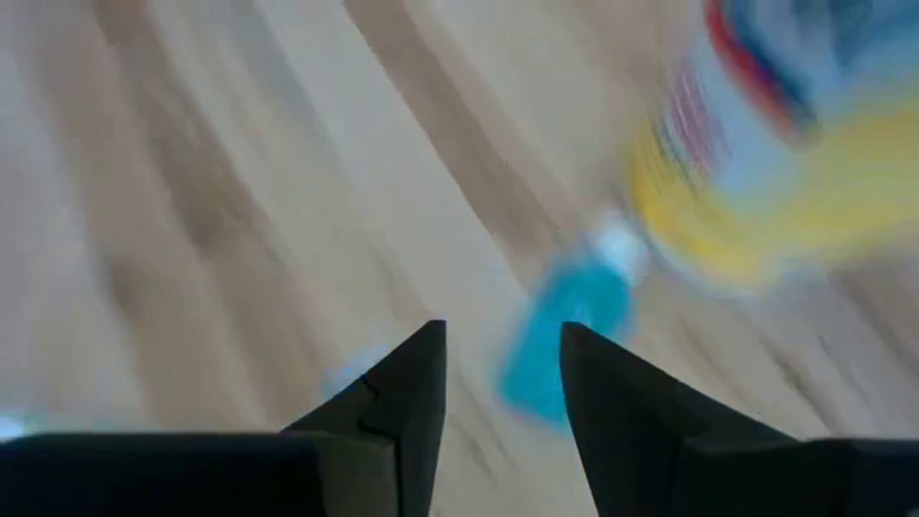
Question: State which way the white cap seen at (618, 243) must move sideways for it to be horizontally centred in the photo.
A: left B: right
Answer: A

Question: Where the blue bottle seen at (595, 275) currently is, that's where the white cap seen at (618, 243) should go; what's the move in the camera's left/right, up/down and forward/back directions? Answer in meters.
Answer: Left 0.012 m / down 0.015 m / back 0.004 m.

